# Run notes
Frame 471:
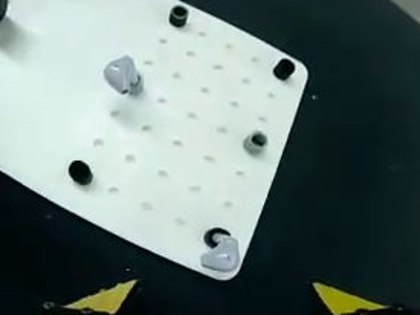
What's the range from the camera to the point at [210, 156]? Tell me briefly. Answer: About 186 millimetres from the camera.
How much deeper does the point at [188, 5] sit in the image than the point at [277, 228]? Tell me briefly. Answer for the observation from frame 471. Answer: Roughly 34 millimetres farther from the camera.
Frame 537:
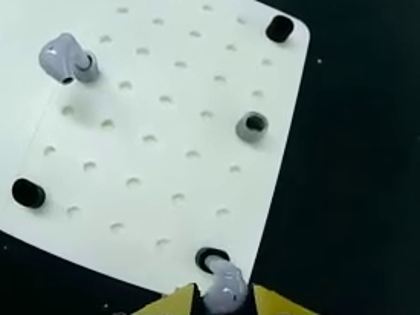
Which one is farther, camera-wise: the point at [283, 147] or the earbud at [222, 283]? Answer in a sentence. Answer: It would be the point at [283, 147].
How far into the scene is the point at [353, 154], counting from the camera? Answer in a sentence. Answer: The camera is 167 millimetres from the point at [353, 154].
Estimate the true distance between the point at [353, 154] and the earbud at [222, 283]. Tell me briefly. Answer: Roughly 116 millimetres in a straight line.
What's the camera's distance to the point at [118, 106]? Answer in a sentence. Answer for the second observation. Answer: It's 139 millimetres away.
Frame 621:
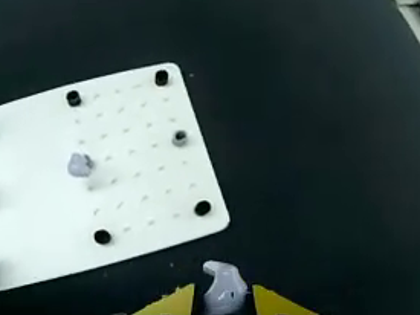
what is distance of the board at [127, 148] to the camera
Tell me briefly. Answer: 259 millimetres.
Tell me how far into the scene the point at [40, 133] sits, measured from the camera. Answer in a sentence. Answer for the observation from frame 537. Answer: I'd say 129 millimetres.
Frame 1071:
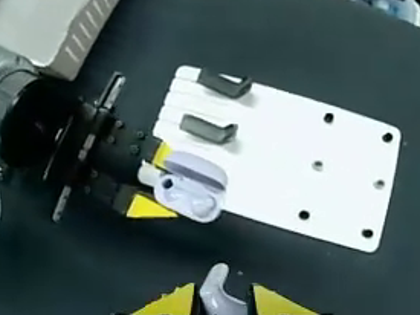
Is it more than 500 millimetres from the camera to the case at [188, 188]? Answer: no
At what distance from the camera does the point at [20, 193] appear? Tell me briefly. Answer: 410 millimetres or so.
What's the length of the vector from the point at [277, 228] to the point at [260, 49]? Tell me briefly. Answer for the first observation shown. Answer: Roughly 123 millimetres.
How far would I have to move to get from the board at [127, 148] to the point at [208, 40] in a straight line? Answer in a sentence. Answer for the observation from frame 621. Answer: That's roughly 146 millimetres.
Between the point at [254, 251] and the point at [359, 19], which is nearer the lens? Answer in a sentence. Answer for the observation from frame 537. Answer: The point at [254, 251] is in front.
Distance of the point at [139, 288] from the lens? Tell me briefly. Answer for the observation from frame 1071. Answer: Close to 363 millimetres.
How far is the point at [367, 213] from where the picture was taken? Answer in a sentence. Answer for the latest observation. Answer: The depth is 342 millimetres.
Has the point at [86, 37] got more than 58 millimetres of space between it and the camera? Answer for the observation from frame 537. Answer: yes
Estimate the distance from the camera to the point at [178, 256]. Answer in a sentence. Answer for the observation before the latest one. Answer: I'd say 245 millimetres.
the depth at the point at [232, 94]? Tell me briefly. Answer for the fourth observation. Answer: 379 millimetres, roughly.
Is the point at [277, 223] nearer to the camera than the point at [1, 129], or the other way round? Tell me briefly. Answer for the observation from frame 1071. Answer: Should be the point at [1, 129].
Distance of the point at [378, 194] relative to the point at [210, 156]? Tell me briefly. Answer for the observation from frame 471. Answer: Straight line: 133 millimetres.
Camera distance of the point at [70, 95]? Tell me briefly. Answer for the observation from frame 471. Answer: Roughly 177 millimetres from the viewpoint.
